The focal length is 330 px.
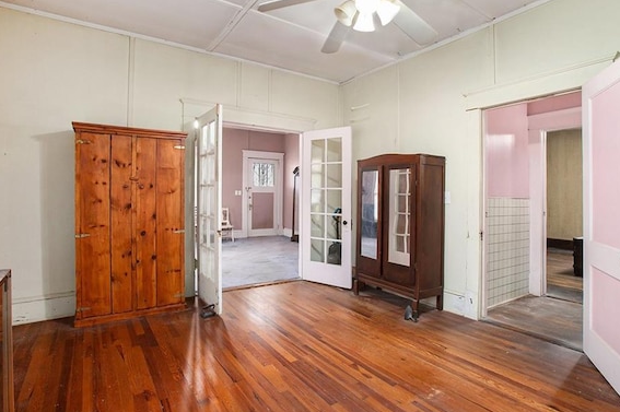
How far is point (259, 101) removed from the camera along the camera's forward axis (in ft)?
14.5

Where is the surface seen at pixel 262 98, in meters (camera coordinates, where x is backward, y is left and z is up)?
(-4.43, 0.63, 1.44)

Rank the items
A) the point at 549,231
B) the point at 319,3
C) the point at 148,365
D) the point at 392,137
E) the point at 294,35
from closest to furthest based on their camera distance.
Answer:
the point at 148,365 → the point at 319,3 → the point at 294,35 → the point at 392,137 → the point at 549,231

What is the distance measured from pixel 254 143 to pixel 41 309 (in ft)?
21.2

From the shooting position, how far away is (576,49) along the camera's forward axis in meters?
2.64

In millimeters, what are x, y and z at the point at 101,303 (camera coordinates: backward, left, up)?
(-3153, 1955, -908)

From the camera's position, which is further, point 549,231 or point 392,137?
point 549,231

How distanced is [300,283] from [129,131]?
2.81 m

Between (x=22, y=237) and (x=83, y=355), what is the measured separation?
1405mm

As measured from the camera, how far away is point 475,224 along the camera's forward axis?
339cm

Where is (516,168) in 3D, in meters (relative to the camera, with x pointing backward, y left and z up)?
(-4.15, -2.58, 0.47)

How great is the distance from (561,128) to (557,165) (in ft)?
14.2

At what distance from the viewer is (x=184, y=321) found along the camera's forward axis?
327 centimetres

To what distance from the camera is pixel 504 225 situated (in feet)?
12.9

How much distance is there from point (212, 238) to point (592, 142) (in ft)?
11.3

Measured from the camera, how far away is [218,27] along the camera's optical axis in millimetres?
3391

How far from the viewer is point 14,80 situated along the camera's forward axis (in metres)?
3.06

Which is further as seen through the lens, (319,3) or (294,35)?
(294,35)

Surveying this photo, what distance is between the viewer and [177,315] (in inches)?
135

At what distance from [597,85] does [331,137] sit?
2810 mm

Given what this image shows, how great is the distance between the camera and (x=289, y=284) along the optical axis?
459 centimetres

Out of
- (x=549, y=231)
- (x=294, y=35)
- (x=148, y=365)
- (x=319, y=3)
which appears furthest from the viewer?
(x=549, y=231)
